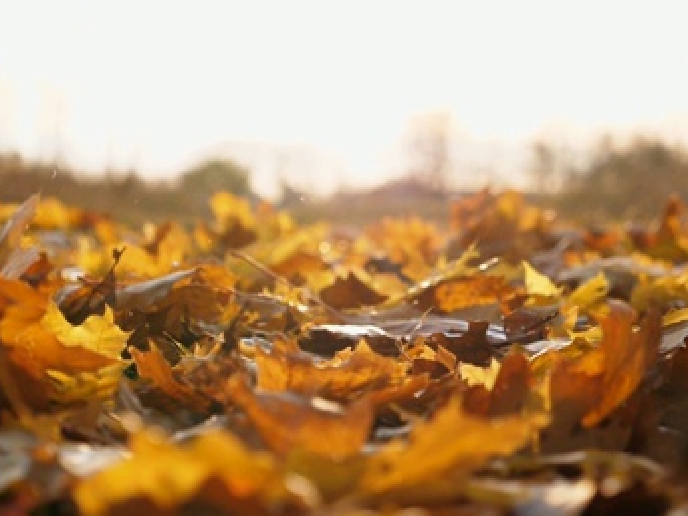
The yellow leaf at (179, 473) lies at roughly 66 cm from the camera.
